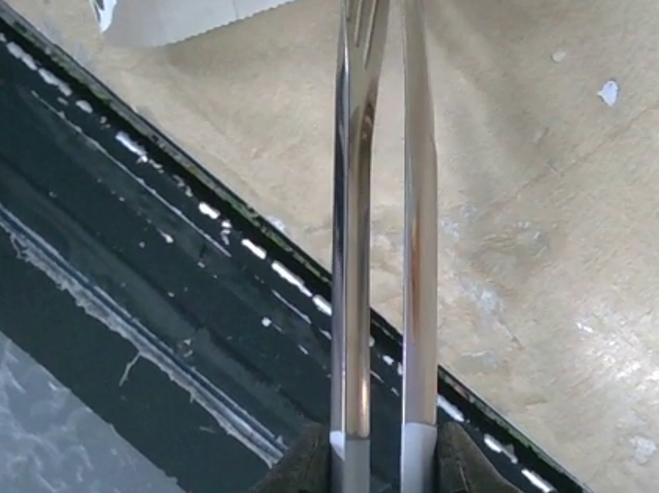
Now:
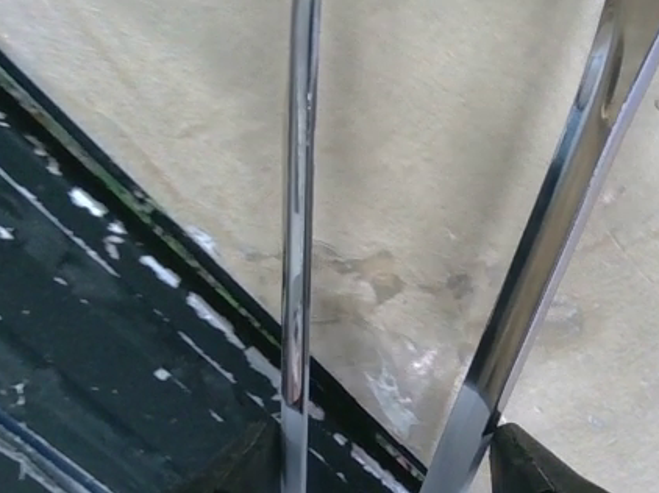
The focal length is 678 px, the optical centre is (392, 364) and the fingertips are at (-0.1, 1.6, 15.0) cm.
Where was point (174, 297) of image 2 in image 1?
[264, 265]
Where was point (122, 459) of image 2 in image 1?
[252, 388]
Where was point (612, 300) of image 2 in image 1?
[567, 219]
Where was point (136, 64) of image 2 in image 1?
[223, 118]
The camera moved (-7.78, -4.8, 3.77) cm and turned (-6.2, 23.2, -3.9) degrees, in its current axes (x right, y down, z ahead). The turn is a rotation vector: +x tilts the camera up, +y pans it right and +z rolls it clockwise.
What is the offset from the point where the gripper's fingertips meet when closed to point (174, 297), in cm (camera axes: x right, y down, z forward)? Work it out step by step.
In image 1: (264, 265)
Lens distortion: small
Without the rotation = (264, 265) rotated by (6.2, -23.2, 3.9) degrees = (-59, 141)
Disparity in x = -59 - 174 = -233 px
Pixels from centre = -59 - 392 = -451 px
Depth = (focal length × move right - pixels from centre × move ahead) / disparity = (678 × (-7.78) - (-451) × 3.77) / (-233) = (-5274.84 - (-1700.27)) / (-233) = -3574.57 / (-233) = 15.3 cm
Right of the camera = (x - centre x) × depth / focal length = (174 - 392) × 15.3 / 678 = -4.9 cm
Down from the camera = (y - centre y) × depth / focal length = (297 - 364) × 15.3 / 678 = -1.5 cm
Offset = (right, down, depth) - fingertips = (-4.9, -1.5, 15.3) - (-0.1, 1.6, 15.0) = (-4.8, -3.1, 0.3) cm
Is that point where the fingertips would close? no
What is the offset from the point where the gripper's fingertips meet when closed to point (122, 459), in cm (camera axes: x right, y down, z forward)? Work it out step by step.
In image 1: (252, 388)
Lens distortion: small
Without the rotation = (252, 388) rotated by (6.2, -23.2, 3.9) degrees = (-80, 289)
Disparity in x = -80 - 122 = -202 px
Pixels from centre = -80 - 392 = -472 px
Depth = (focal length × move right - pixels from centre × move ahead) / disparity = (678 × (-7.78) - (-472) × 3.77) / (-202) = (-5274.84 - (-1779.44)) / (-202) = -3495.4 / (-202) = 17.3 cm
Right of the camera = (x - centre x) × depth / focal length = (122 - 392) × 17.3 / 678 = -6.9 cm
Down from the camera = (y - centre y) × depth / focal length = (459 - 364) × 17.3 / 678 = 2.4 cm
Offset = (right, down, depth) - fingertips = (-6.9, 2.4, 17.3) - (-0.1, 1.6, 15.0) = (-6.8, 0.8, 2.3) cm
Is that point where the fingertips would close? no
